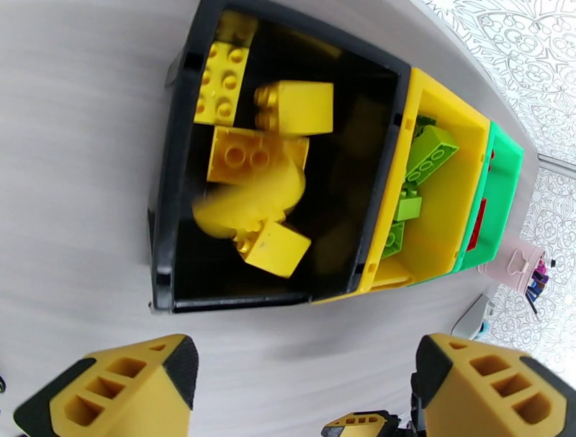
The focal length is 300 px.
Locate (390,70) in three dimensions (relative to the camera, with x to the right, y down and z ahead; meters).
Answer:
(0.049, -0.074, 0.142)

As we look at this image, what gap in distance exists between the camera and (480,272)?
1.594ft

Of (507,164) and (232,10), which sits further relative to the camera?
(507,164)

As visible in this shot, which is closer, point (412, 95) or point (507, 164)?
point (412, 95)

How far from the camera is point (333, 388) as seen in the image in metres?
0.36

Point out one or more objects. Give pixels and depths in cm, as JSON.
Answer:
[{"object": "black bin", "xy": [163, 215], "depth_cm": 11.0}, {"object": "yellow bin", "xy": [403, 144], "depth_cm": 16.0}, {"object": "green bin", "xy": [504, 186], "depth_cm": 29.4}]

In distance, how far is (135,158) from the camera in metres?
0.16

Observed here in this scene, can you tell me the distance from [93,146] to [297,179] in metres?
0.13

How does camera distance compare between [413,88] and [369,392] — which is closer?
[413,88]

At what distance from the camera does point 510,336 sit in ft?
2.00

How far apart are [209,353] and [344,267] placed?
153 millimetres

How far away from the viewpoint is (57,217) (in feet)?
0.47

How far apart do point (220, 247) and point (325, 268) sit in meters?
0.07

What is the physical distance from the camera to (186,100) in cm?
9.9

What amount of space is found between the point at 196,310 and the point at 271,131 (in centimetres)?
11.8

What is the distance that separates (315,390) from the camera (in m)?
0.34

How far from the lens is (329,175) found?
196 mm

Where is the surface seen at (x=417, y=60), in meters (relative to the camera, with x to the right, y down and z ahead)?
(0.118, -0.149, 0.252)
